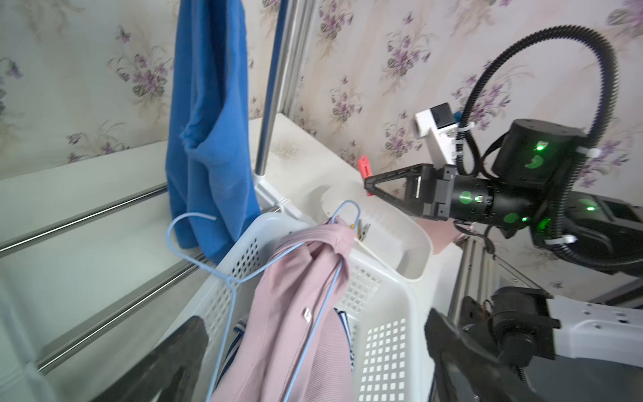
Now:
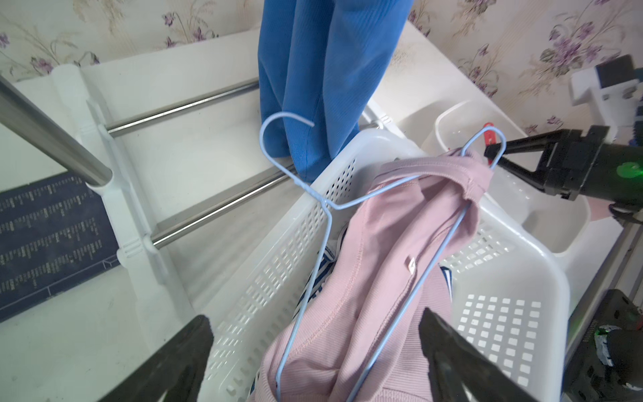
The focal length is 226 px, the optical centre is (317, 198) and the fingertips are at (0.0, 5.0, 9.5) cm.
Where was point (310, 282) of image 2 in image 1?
[223, 356]
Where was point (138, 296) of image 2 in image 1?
out of view
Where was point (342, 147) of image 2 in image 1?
[242, 231]
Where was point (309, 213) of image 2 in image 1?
[216, 291]
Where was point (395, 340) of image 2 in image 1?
[298, 386]
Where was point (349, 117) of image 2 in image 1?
[237, 213]
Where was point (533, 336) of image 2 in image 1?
[404, 346]
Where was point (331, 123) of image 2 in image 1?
[225, 216]
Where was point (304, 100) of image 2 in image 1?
[206, 201]
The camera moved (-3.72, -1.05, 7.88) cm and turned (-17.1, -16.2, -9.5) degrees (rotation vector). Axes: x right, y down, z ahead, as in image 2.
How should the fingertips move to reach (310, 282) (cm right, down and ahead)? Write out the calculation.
Match in image 1: (223, 356)
Lens distortion: small, but non-square pixels can throw off triangulation
Depth by eye ≈ 22.4 cm
Right of the camera ≈ -0.7 cm
Down from the camera ≈ 7.8 cm
Offset = (right, down, depth) - fingertips = (-0.7, 7.8, 22.4) - (0.0, 5.0, 9.5) = (-0.7, 2.8, 12.9) cm
Between the fingers? no
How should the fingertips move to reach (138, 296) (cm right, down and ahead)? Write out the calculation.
Match in image 1: out of view, so can't triangulate
Depth by eye ≈ 21.3 cm
Right of the camera ≈ -17.0 cm
Down from the camera ≈ 8.7 cm
Offset = (right, down, depth) - fingertips = (-17.0, 8.7, 21.3) - (0.0, 5.0, 9.5) = (-17.0, 3.7, 11.8) cm
Between the fingers? no
